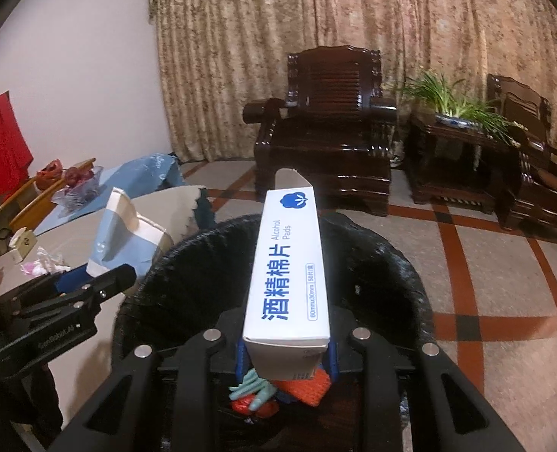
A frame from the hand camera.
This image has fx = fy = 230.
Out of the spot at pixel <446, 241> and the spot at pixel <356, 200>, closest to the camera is the spot at pixel <446, 241>.
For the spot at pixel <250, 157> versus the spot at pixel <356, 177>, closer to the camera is the spot at pixel <356, 177>.
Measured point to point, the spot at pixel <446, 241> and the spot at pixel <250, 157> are 1.91 m apart.
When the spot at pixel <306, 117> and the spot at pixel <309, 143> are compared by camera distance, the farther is the spot at pixel <306, 117>.
